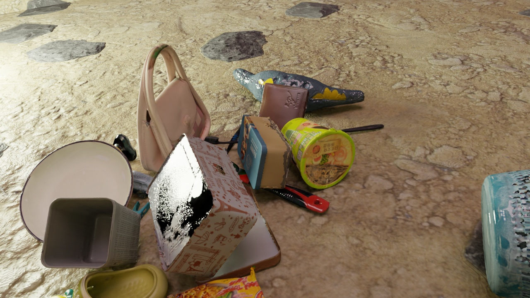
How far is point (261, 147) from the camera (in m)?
0.67
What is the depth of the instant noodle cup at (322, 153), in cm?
71.0
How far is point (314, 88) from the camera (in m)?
0.88
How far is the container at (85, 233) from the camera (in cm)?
54.2
